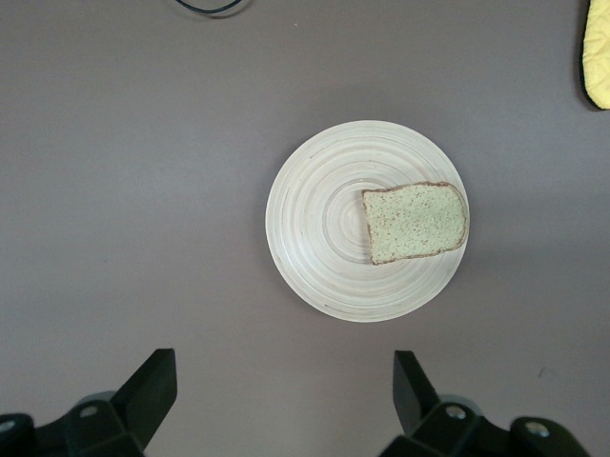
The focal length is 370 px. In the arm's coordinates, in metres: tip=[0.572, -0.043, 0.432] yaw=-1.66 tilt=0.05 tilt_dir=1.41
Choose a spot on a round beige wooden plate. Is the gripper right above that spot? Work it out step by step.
Round beige wooden plate: at (316, 224)
Going straight down, the gripper lands at: (315, 249)
Error right in the picture ≈ 0.002 m
Error up in the picture ≈ 0.040 m
Picture right, in the arm's axes = (cos(yaw), sin(yaw)) = (cos(-1.66), sin(-1.66)) = (-0.089, -0.996)
Picture up, in the arm's axes = (-sin(yaw), cos(yaw)) = (0.996, -0.089)
Move = error right * picture right + error up * picture up = 0.002 * (-0.089, -0.996) + 0.040 * (0.996, -0.089) = (0.040, -0.006) m
Goal = tip + move = (0.572, -0.043) + (0.040, -0.006) = (0.612, -0.049) m
Distance to move = sqrt(0.040^2 + (-0.006)^2) = 0.040 m
Lined up (within 0.02 m)? 0.040 >= 0.02, so no
